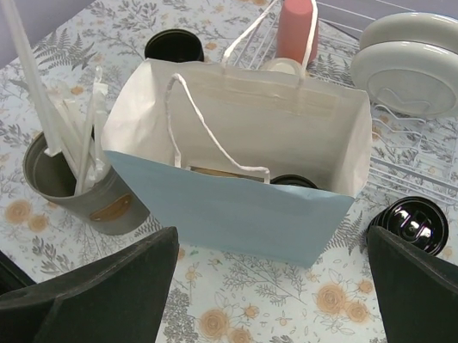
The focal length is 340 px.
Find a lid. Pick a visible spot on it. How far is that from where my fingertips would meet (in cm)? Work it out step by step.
Where the fingertips would meet: at (271, 235), depth ≈ 14.9 cm
Lid: at (415, 218), depth ≈ 47.2 cm
Forward = object depth - fingertip depth = 47.2 - 14.9 = 32.3 cm
Right of the fingertips ≈ 19.8 cm
Down from the fingertips ≈ 1.8 cm
Distance = √(forward² + right² + down²) = √(32.3² + 19.8² + 1.8²) = 37.9 cm
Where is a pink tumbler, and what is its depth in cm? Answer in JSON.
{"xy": [296, 14], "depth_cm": 53.8}
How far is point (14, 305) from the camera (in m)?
0.063
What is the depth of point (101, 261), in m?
0.101
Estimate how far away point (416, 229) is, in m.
0.469
